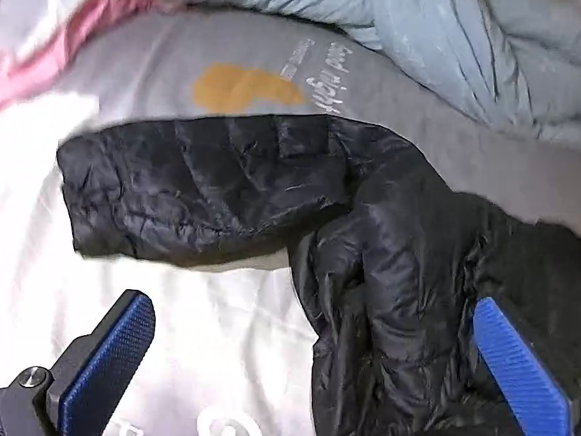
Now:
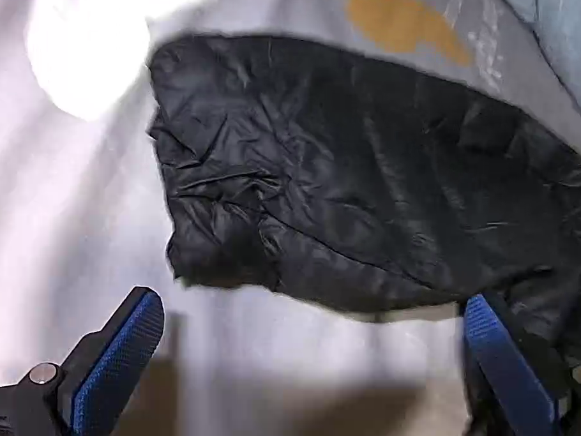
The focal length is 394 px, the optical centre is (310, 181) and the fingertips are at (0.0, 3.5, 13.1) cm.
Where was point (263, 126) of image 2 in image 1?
[111, 167]
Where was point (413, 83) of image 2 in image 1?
[226, 125]
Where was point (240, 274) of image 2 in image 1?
[109, 244]
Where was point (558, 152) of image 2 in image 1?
[365, 133]
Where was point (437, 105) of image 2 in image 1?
[249, 133]
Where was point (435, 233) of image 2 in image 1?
[229, 201]
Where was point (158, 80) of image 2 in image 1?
[59, 161]
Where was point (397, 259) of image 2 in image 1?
[196, 218]
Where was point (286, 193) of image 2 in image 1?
[123, 196]
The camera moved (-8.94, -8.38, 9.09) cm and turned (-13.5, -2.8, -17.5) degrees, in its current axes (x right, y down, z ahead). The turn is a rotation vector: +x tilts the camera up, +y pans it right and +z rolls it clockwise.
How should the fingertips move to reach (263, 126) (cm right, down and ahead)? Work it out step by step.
Same point in image 1: (111, 167)
Lens distortion: too large to triangulate
Estimated depth ≈ 14.4 cm
Right of the camera = (x - centre x) × depth / focal length = (263 - 310) × 14.4 / 394 = -1.7 cm
Down from the camera = (y - centre y) × depth / focal length = (126 - 181) × 14.4 / 394 = -2.0 cm
From the fingertips = (right, down, depth) - fingertips = (-1.7, -2.0, 14.4) - (0.0, 3.5, 13.1) = (-1.7, -5.5, 1.3) cm
Between the fingers? no
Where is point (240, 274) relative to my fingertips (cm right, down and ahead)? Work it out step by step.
Same point in image 1: (109, 244)
Lens distortion: large, but it has little effect on this depth
With the camera's turn undone = (109, 244) rotated by (13.5, 2.8, 17.5) degrees = (136, 92)
Parallax in y = 92 - 274 = -182 px
Pixels from centre = 92 - 181 = -89 px
Depth = (focal length × move down - pixels from centre × move ahead) / parallax = (394 × (-8.38) - (-89) × 9.09) / (-182) = (-3301.72 - (-809.01)) / (-182) = -2492.71 / (-182) = 13.7 cm
Right of the camera = (x - centre x) × depth / focal length = (240 - 310) × 13.7 / 394 = -2.4 cm
Down from the camera = (y - centre y) × depth / focal length = (274 - 181) × 13.7 / 394 = 3.2 cm
From the fingertips = (right, down, depth) - fingertips = (-2.4, 3.2, 13.7) - (0.0, 3.5, 13.1) = (-2.4, -0.3, 0.6) cm
Between the fingers? maybe
